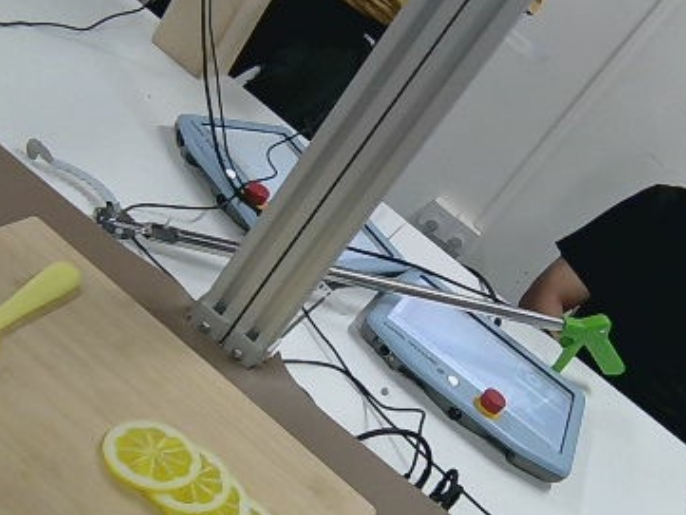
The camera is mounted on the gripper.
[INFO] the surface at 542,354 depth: 122 centimetres
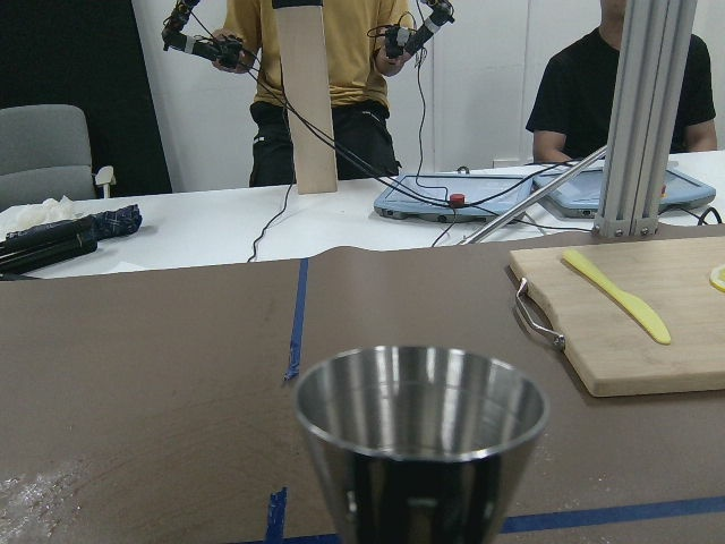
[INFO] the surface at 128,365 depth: 47 centimetres
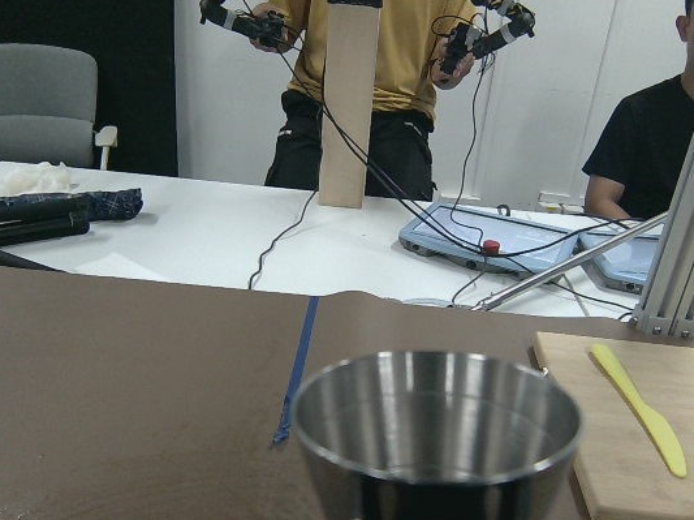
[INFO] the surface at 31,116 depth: 220 centimetres
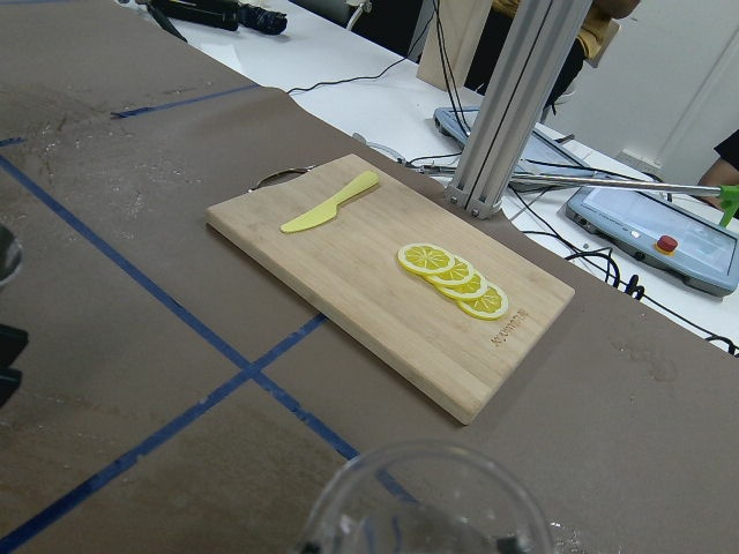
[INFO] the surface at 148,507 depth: 33 centimetres
